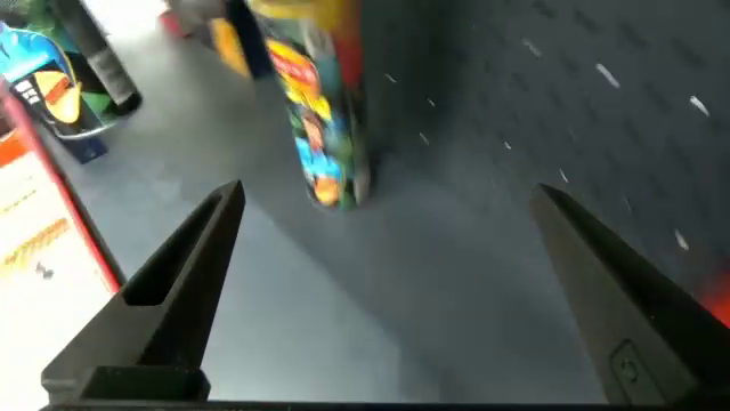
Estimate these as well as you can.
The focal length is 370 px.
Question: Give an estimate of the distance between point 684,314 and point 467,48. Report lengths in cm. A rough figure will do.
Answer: 25

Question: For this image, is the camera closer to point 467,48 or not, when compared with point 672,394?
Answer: no

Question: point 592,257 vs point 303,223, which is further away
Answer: point 303,223

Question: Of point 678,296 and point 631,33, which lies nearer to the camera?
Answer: point 678,296

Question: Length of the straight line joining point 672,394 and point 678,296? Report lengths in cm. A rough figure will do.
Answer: 2

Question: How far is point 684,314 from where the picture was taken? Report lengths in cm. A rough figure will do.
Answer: 7

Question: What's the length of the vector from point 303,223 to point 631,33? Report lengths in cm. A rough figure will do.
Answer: 30

